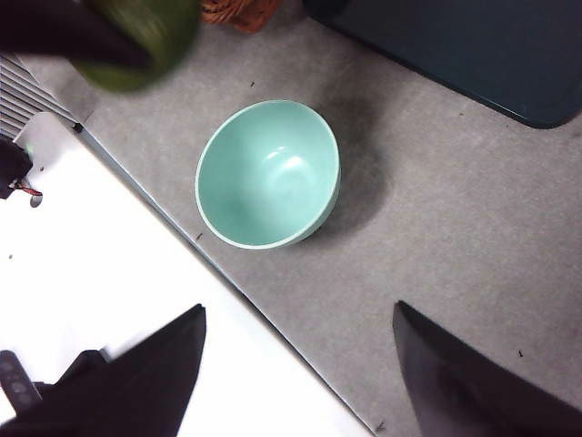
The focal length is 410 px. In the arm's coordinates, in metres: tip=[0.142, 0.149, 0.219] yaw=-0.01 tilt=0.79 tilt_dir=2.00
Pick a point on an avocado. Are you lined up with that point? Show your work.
Avocado: at (145, 41)
Going straight down, the gripper lands at: (402, 341)
Error right in the image ≈ -0.046 m
Error up in the image ≈ 0.091 m
Image right, in the arm's axes = (cos(yaw), sin(yaw)) = (cos(-0.01), sin(-0.01)) = (1.000, -0.010)
Image up, in the arm's axes = (-sin(yaw), cos(yaw)) = (0.010, 1.000)
Move = error right * image right + error up * image up = -0.046 * (1.000, -0.010) + 0.091 * (0.010, 1.000) = (-0.045, 0.091) m
Goal = tip + move = (0.142, 0.149) + (-0.045, 0.091) = (0.097, 0.240) m
Length of the move = sqrt((-0.045)^2 + 0.091^2) = 0.102 m
Lined up (within 0.02 m)? 0.102 >= 0.02, so no
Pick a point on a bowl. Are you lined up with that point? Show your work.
Bowl: at (268, 176)
Going straight down, the gripper lands at: (402, 341)
Error right in the image ≈ -0.105 m
Error up in the image ≈ 0.140 m
Image right, in the arm's axes = (cos(yaw), sin(yaw)) = (cos(-0.01), sin(-0.01)) = (1.000, -0.010)
Image up, in the arm's axes = (-sin(yaw), cos(yaw)) = (0.010, 1.000)
Move = error right * image right + error up * image up = -0.105 * (1.000, -0.010) + 0.140 * (0.010, 1.000) = (-0.104, 0.141) m
Goal = tip + move = (0.142, 0.149) + (-0.104, 0.141) = (0.038, 0.290) m
Length of the move = sqrt((-0.104)^2 + 0.141^2) = 0.175 m
Lined up (within 0.02 m)? 0.175 >= 0.02, so no
